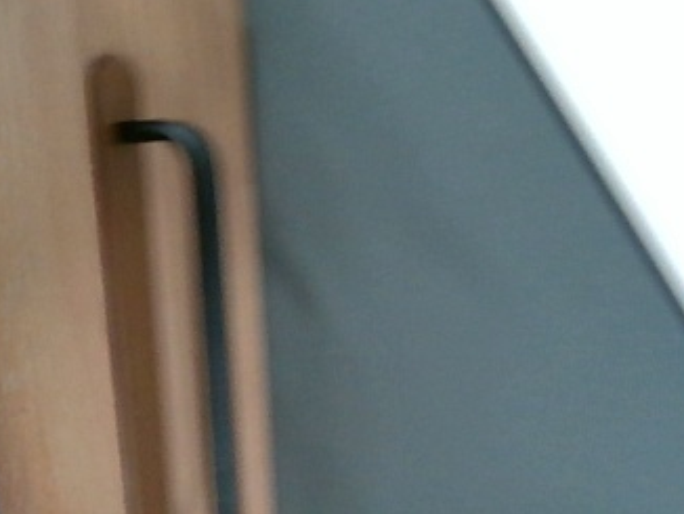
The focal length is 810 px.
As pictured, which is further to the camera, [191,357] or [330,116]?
[330,116]

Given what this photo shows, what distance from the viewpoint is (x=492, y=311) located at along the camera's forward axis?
0.374 m

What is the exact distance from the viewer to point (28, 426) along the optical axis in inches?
7.42

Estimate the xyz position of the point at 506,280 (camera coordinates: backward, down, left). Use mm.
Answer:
(-371, 11, -72)

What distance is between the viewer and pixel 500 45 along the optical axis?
0.359 meters

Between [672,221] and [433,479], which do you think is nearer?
[672,221]

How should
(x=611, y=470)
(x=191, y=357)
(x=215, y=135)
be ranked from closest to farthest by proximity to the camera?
(x=191, y=357) → (x=215, y=135) → (x=611, y=470)

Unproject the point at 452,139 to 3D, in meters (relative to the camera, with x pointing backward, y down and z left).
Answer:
(-0.369, -0.051, -0.047)

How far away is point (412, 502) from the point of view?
39.6 centimetres

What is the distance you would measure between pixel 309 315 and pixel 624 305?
0.142 m

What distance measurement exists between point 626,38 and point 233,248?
18.4cm

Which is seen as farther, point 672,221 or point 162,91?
point 672,221

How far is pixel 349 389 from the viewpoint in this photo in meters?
0.397

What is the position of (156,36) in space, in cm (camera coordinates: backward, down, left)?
(-28.6, -7.8, 6.6)

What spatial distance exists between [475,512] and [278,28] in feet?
0.811

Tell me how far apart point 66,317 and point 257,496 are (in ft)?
0.683

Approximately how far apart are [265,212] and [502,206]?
11.1 centimetres

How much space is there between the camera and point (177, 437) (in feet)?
0.894

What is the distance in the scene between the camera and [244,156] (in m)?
0.379

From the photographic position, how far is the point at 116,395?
23.6cm

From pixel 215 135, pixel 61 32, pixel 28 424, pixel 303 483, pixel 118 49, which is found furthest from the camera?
pixel 303 483

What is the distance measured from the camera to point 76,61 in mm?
216

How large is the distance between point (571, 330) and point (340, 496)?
0.140m
